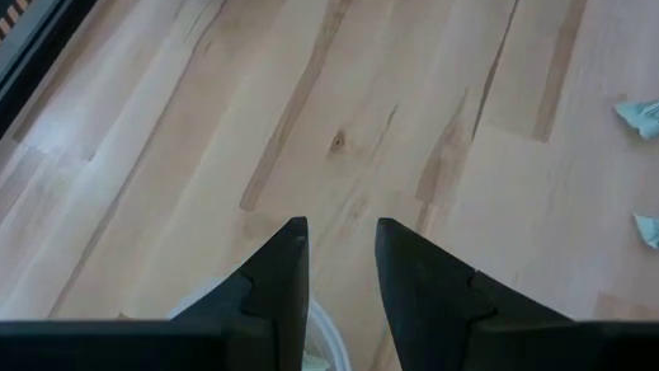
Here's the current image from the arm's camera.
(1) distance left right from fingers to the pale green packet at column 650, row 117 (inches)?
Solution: Maybe 7.7 inches right.
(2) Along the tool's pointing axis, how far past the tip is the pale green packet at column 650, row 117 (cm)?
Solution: I'd say 14.2 centimetres.
